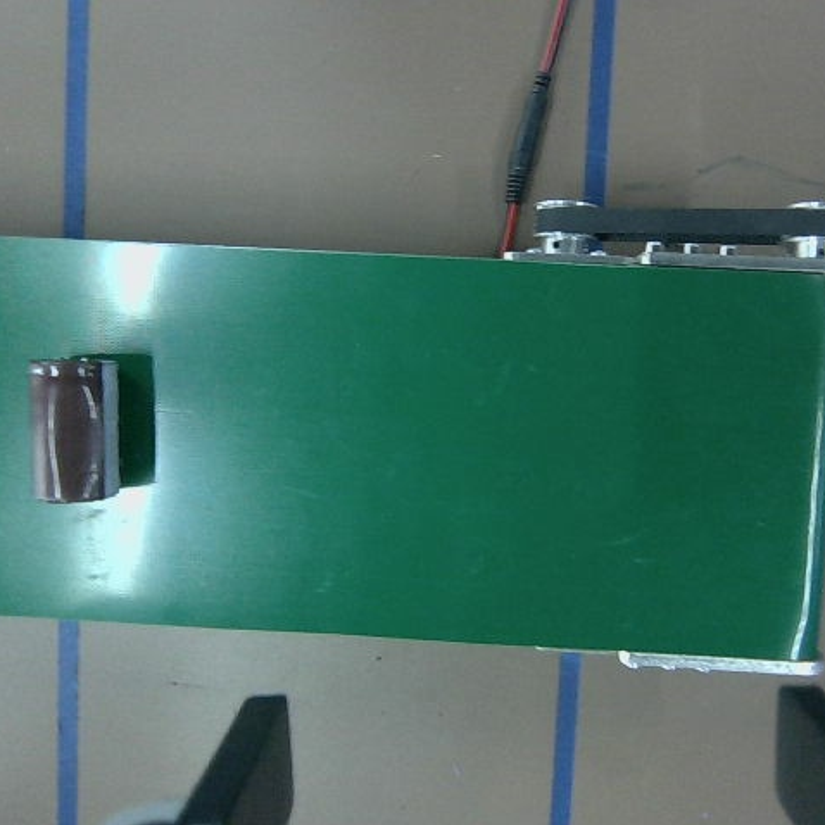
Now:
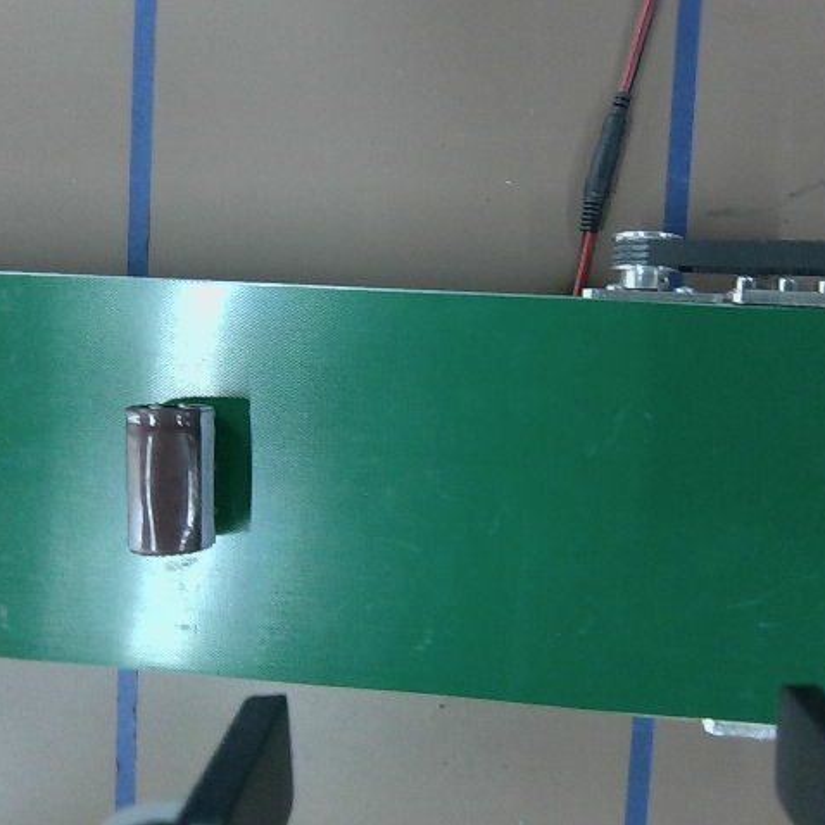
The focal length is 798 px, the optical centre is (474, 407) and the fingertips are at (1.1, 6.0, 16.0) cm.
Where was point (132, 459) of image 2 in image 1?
[35, 410]
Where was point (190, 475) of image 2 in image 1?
[93, 425]
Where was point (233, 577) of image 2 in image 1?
[140, 527]
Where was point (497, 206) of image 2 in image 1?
[426, 177]
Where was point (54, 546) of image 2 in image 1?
out of view
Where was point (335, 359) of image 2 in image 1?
[237, 317]
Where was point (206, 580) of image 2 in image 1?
[112, 531]
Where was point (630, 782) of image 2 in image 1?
[558, 726]
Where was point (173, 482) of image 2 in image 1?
[76, 431]
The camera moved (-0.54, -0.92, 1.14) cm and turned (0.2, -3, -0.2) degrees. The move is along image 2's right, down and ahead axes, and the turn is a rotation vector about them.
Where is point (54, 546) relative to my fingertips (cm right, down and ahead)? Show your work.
In image 1: out of view, so can't triangulate
Depth ≈ 30.6 cm
Right of the camera = (x − centre x) × depth / focal length = (54 − 474) × 30.6 / 798 = -16.1 cm
Down from the camera = (y − centre y) × depth / focal length = (546 − 407) × 30.6 / 798 = 5.3 cm
From the fingertips = (right, down, depth) − fingertips = (-16.1, 5.3, 30.6) − (1.1, 6.0, 16.0) = (-17.2, -0.7, 14.6) cm
Between the fingers? no
